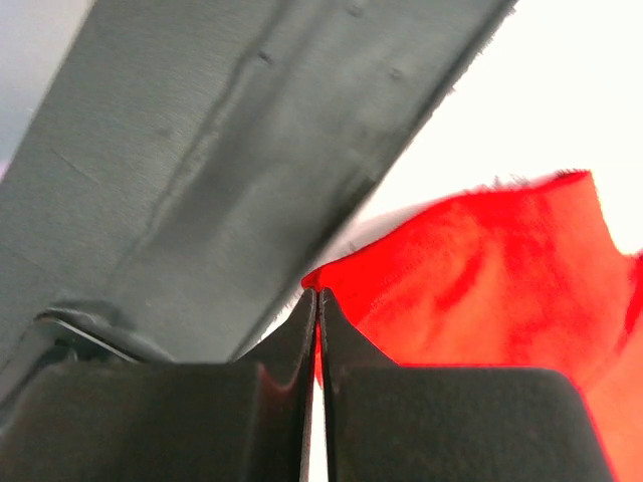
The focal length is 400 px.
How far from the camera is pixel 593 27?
149 millimetres

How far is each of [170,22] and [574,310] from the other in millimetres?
204

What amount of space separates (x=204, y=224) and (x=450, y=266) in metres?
0.10

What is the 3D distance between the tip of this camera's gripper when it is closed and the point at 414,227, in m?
0.05

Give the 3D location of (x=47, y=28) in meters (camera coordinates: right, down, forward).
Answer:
(-0.097, -0.077, 0.139)

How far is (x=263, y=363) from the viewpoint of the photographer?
79mm

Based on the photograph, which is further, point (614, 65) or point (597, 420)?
point (597, 420)

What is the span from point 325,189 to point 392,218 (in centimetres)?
3.1

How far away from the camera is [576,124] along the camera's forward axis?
0.524 ft

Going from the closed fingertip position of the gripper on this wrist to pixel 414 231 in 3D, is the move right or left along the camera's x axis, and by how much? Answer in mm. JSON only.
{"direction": "right", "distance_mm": 40}

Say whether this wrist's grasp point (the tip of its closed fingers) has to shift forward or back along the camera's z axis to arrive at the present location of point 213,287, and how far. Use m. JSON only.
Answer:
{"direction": "forward", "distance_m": 0.023}

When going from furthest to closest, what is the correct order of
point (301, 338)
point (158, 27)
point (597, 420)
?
1. point (597, 420)
2. point (158, 27)
3. point (301, 338)

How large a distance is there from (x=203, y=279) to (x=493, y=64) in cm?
14.6

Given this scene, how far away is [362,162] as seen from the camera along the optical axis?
0.16 m

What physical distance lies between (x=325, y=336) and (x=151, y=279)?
0.341 feet

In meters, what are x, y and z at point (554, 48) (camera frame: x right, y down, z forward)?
(0.090, -0.076, 0.151)

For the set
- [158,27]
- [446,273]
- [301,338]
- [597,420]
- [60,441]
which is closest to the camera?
[60,441]

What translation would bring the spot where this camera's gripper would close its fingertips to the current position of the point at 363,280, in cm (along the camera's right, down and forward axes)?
(1.9, -0.5, 1.5)

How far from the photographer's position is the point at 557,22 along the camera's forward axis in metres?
0.15

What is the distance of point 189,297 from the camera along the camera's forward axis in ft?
0.57

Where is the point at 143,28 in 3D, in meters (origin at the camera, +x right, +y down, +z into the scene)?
(-0.064, -0.078, 0.140)

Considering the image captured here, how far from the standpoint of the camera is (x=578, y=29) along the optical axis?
149 millimetres

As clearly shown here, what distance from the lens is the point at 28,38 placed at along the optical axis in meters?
0.14

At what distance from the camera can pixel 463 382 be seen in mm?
33

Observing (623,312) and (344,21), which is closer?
(344,21)

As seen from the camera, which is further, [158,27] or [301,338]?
[158,27]

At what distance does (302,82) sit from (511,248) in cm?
11.0
